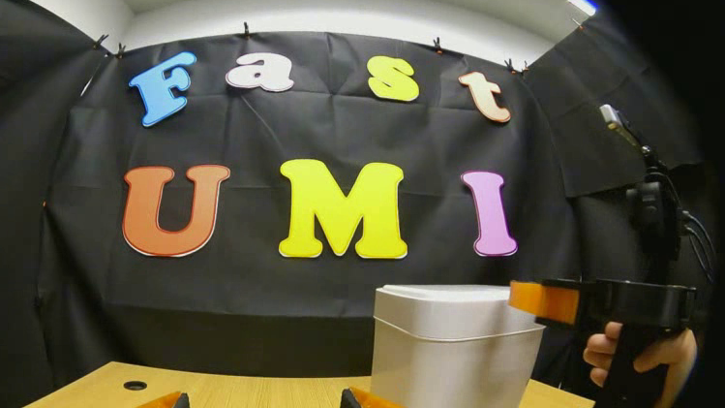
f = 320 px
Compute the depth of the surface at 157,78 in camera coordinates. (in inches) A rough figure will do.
30 inches
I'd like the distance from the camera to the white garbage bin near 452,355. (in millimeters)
259 millimeters
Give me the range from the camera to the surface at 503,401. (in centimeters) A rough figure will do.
28 centimeters
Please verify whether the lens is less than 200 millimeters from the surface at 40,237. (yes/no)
no
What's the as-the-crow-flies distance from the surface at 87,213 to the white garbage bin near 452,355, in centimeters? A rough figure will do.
86 centimeters
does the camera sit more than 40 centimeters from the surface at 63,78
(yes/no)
yes
